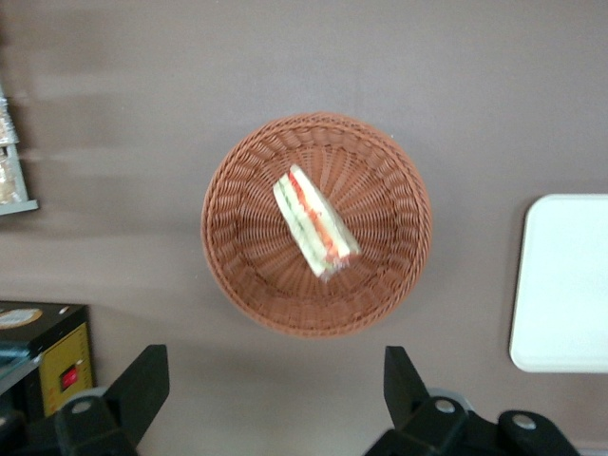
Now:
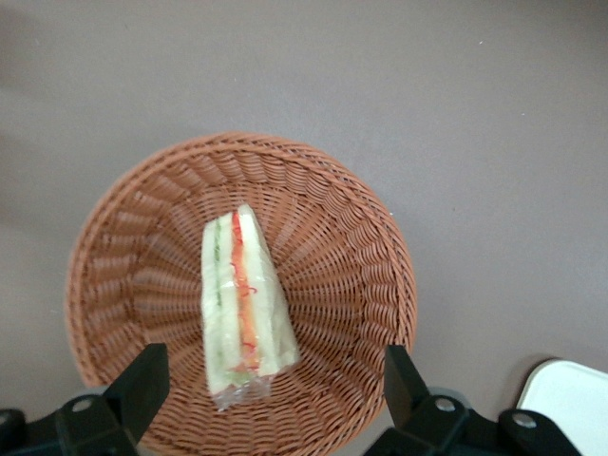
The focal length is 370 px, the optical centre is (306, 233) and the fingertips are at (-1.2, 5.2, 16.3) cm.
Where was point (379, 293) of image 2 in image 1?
[399, 192]
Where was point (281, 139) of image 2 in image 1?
[302, 114]
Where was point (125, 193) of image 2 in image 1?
[220, 184]
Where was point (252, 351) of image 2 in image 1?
[331, 245]
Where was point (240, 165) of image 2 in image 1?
[281, 141]
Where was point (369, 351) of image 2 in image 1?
[405, 232]
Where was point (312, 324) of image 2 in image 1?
[362, 228]
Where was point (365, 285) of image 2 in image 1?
[389, 190]
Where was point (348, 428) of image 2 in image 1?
[406, 284]
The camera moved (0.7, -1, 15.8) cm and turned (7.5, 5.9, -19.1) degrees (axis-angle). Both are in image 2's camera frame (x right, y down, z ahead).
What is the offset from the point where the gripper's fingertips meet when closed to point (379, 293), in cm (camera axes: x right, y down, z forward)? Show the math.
Match in image 1: (399, 192)
Lens distortion: small
Without the rotation = (399, 192) rotated by (-7.5, -5.9, 19.1) degrees = (360, 266)
Shift in y = 266 - 293 = -27 px
Pixels from centre = 266 - 233 = 33 px
Depth = (focal length · move down - pixels from centre · move ahead) / shift = (370 · (-1) - 33 · 15.8) / (-27) = (-370 - 521.4) / (-27) = -891.4 / (-27) = 33.0 cm
Right of the camera = (x - centre x) · depth / focal length = (379 - 306) · 33.0 / 370 = 6.5 cm
Down from the camera = (y - centre y) · depth / focal length = (293 - 233) · 33.0 / 370 = 5.4 cm
Offset = (right, down, depth) - fingertips = (6.5, 5.4, 33.0) - (-1.2, 5.2, 16.3) = (7.7, 0.2, 16.7) cm
Between the fingers? no
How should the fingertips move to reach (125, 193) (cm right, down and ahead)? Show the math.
Match in image 1: (220, 184)
Lens distortion: small
Without the rotation = (220, 184) rotated by (-7.5, -5.9, 19.1) degrees = (194, 199)
Shift in x = 194 - 125 = 69 px
Pixels from centre = 194 - 306 = -112 px
Depth = (focal length · move right - pixels from centre · move ahead) / shift = (370 · 0.7 - (-112) · 15.8) / 69 = (259 - (-1769.6)) / 69 = 2028.6 / 69 = 29.4 cm
Right of the camera = (x - centre x) · depth / focal length = (125 - 306) · 29.4 / 370 = -14.4 cm
Down from the camera = (y - centre y) · depth / focal length = (193 - 233) · 29.4 / 370 = -3.2 cm
Offset = (right, down, depth) - fingertips = (-14.4, -3.2, 29.4) - (-1.2, 5.2, 16.3) = (-13.2, -8.4, 13.1) cm
Between the fingers? no
